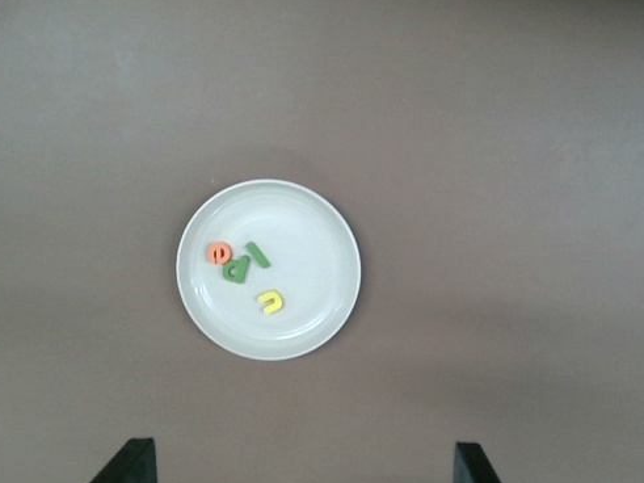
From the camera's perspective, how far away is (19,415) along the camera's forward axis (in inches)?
23.81

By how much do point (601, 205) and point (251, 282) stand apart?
1.330 ft

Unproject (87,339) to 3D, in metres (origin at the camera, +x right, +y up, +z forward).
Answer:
(-0.271, -0.114, 0.591)

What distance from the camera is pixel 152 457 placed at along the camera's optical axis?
15.5 cm

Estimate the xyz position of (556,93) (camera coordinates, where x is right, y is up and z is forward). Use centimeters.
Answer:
(25.5, 16.0, 54.7)

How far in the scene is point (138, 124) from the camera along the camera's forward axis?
55.9cm

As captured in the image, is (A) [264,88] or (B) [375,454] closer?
(A) [264,88]

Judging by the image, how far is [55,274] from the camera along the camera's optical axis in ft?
1.908

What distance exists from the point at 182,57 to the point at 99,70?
90 millimetres

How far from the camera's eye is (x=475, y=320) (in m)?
0.579

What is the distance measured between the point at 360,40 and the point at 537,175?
0.796 feet

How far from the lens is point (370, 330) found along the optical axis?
583 mm

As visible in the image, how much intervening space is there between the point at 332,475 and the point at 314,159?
0.379 m

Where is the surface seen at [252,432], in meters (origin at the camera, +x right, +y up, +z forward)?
(-0.083, -0.230, 0.601)

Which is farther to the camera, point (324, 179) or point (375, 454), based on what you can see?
point (375, 454)

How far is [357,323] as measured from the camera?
0.582m

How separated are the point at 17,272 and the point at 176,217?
193 mm

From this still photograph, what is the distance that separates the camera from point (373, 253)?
57.2 cm

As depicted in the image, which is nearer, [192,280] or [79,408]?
[192,280]

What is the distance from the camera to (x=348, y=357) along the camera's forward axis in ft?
1.926

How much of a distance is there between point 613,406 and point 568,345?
0.324 ft
